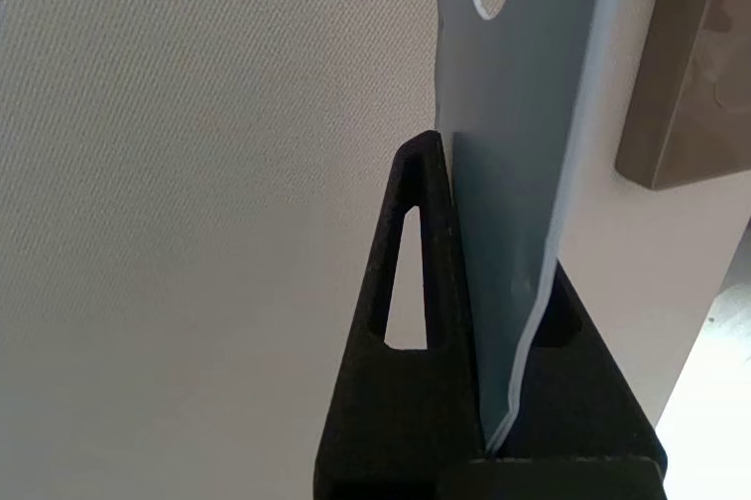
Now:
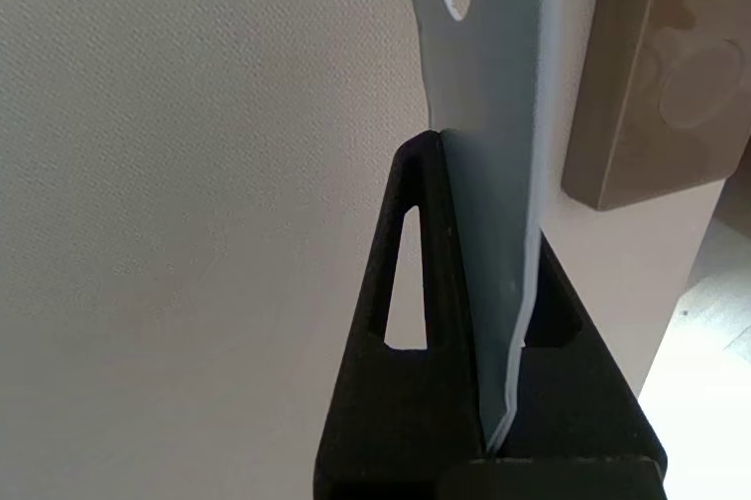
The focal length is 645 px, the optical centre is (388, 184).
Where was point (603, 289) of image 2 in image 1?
[649, 271]
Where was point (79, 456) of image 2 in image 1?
[162, 403]
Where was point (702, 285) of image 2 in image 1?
[730, 292]
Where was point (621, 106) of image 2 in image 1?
[680, 87]
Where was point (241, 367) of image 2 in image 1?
[313, 325]
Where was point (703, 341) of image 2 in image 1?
[729, 349]
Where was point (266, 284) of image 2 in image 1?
[343, 245]
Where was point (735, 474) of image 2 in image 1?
out of view
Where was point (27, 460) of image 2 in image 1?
[116, 403]
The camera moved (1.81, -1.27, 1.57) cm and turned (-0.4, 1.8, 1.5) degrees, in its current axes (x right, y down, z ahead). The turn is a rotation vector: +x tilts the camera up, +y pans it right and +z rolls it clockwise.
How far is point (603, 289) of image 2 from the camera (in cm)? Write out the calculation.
Same point in image 1: (649, 271)
Lens distortion: small
With the camera's turn undone = (649, 271) rotated by (0.4, -1.8, -1.5) degrees = (628, 259)
Disparity in y = 259 − 289 = -30 px
Pixels from centre = 259 − 184 = 75 px
Depth = (focal length × move down − pixels from centre × move ahead) ÷ disparity = (645 × (-1.27) − 75 × 1.57) ÷ (-30) = (-819.15 − 117.75) ÷ (-30) = -936.9 ÷ (-30) = 31.2 cm
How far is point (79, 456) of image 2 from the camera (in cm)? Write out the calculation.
Same point in image 1: (162, 403)
Lens distortion: small
With the camera's turn undone = (162, 403) rotated by (0.4, -1.8, -1.5) degrees = (145, 407)
Disparity in x = 145 − 79 = 66 px
Pixels from centre = 145 − 388 = -243 px
Depth = (focal length × move right − pixels from centre × move ahead) ÷ disparity = (645 × 1.81 − (-243) × 1.57) ÷ 66 = (1167.45 − (-381.51)) ÷ 66 = 1548.96 ÷ 66 = 23.5 cm
